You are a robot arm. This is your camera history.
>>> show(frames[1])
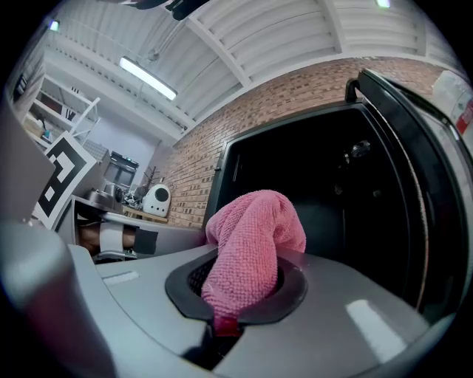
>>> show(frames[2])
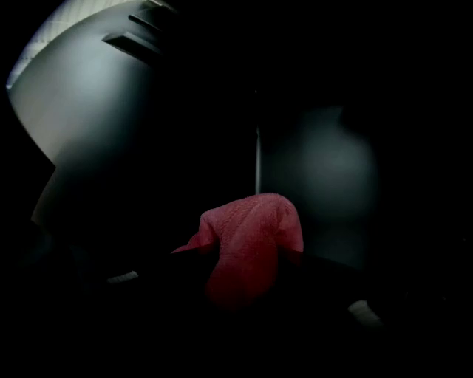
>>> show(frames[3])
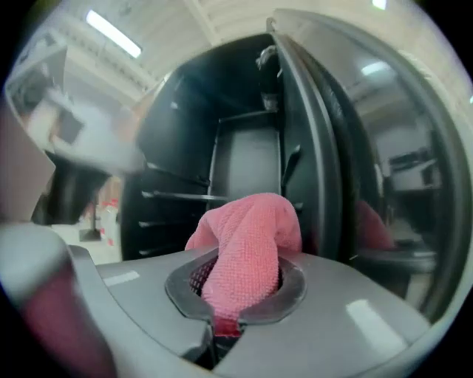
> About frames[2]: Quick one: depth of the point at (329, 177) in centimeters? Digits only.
12.9
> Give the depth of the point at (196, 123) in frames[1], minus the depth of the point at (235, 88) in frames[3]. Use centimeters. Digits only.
164.2
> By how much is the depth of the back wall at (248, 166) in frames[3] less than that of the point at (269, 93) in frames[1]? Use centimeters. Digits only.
51.5
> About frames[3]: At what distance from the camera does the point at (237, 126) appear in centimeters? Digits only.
46.0
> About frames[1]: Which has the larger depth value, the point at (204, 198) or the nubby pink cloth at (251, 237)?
point at (204, 198)
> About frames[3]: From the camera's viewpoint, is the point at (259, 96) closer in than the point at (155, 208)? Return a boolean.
False
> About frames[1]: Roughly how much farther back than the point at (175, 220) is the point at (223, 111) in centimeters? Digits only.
30.1
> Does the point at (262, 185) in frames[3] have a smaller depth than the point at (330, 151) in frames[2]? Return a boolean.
False
